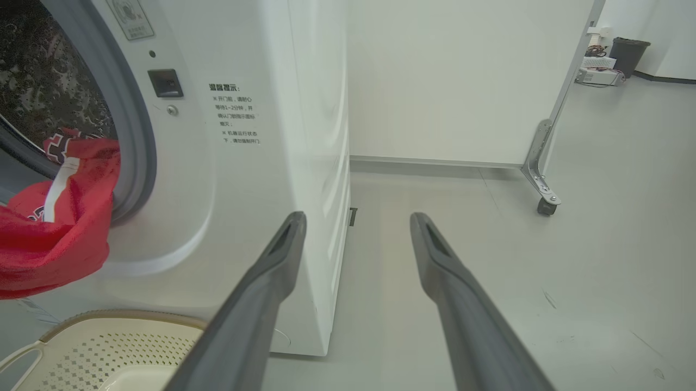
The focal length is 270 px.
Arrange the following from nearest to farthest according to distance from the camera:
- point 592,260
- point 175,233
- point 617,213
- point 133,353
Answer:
point 175,233, point 133,353, point 592,260, point 617,213

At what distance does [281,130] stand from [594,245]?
2.759 ft

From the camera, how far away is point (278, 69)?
0.182 m

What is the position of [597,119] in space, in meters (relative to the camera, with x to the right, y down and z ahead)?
(1.361, -0.511, 1.384)

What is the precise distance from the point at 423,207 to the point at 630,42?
2878 mm

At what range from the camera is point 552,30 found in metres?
0.625

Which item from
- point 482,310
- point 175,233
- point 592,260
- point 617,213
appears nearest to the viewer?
point 482,310

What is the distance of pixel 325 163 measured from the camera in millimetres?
383

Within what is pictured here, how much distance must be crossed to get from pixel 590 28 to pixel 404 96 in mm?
472

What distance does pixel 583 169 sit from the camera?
0.966 metres

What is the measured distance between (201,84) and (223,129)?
3.3 cm

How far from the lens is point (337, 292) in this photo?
569 mm

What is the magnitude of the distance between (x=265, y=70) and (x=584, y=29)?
0.848 metres

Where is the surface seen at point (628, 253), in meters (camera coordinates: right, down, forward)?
(0.708, 0.103, 0.632)

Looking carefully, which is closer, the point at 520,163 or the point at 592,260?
the point at 592,260

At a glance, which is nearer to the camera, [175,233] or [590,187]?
[175,233]

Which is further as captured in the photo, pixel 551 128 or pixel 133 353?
pixel 551 128

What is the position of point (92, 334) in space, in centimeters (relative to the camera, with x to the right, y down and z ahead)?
(-39.9, 18.9, 39.2)

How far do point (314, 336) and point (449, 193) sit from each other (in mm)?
654

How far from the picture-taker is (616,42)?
7.000 ft

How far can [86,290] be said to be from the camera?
37.3cm

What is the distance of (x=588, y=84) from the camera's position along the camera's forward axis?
2030 millimetres

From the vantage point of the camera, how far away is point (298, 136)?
236 mm
